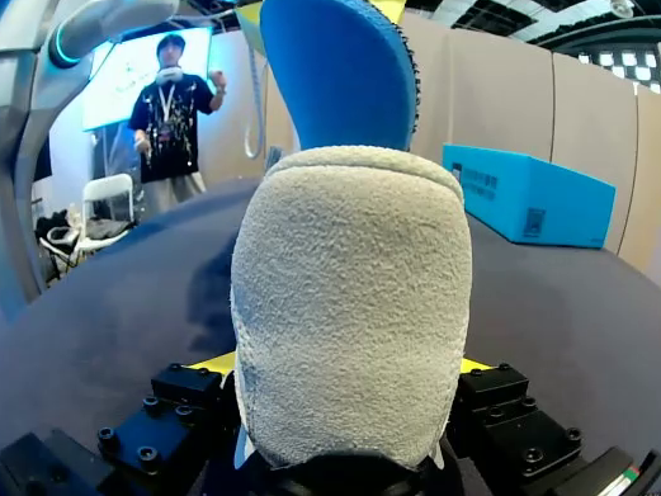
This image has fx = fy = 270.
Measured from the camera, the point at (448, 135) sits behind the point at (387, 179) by 5.0 feet.
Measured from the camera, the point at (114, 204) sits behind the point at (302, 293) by 4.8 feet.
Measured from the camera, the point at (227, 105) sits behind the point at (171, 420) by 5.3 feet.
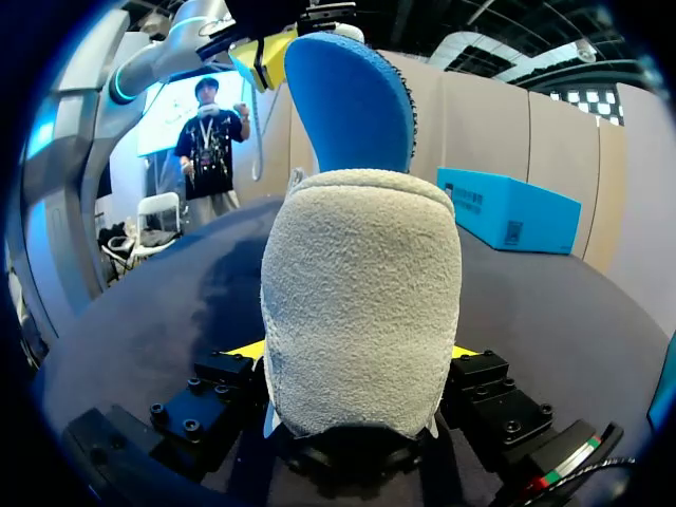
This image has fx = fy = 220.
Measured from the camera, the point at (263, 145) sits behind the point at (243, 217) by 3.7 feet.
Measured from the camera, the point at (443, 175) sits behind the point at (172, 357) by 1.6 feet.
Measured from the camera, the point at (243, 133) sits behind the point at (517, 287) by 3.2 feet.
